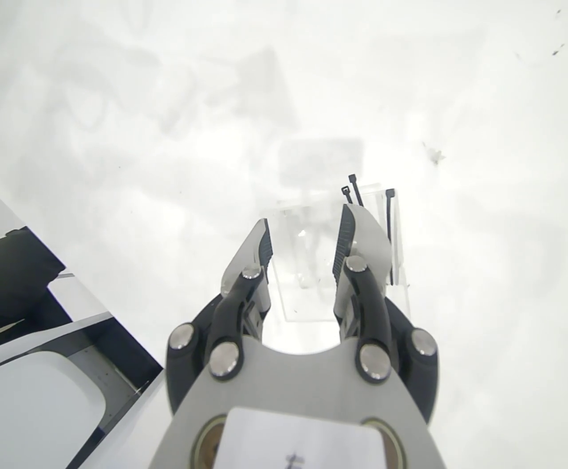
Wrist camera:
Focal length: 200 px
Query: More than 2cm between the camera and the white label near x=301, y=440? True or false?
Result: True.
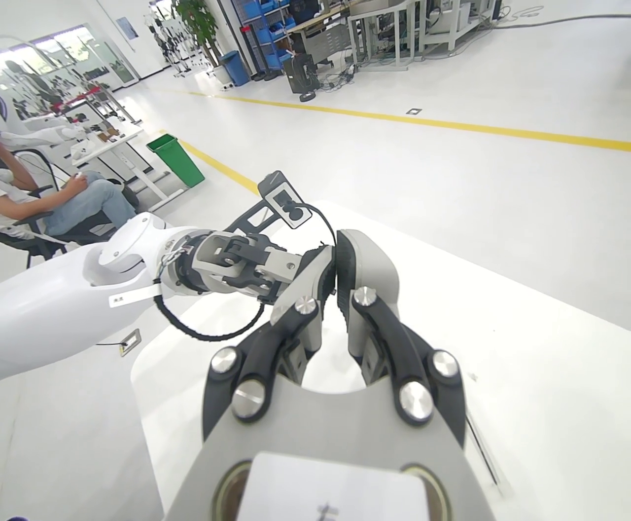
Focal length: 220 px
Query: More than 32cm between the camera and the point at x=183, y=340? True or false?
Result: True.
